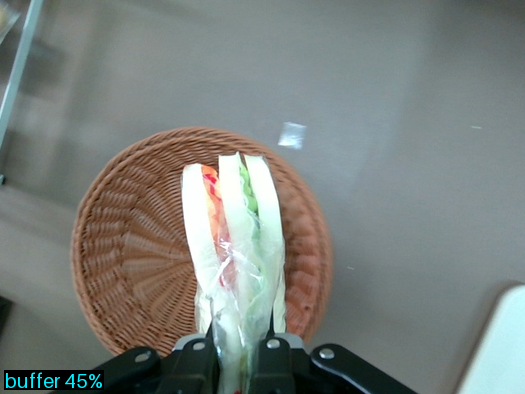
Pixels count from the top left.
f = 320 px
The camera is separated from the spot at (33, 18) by 0.404 m.
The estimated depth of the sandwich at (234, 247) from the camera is 0.141 m.
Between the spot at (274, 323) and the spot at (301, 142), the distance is 0.289 m.
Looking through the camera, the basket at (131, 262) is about 0.403 m away.
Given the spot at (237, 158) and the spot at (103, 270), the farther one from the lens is the spot at (103, 270).
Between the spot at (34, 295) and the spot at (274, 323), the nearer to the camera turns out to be the spot at (274, 323).
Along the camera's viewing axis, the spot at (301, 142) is 0.392 m out.
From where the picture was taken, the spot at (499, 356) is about 0.378 m away.
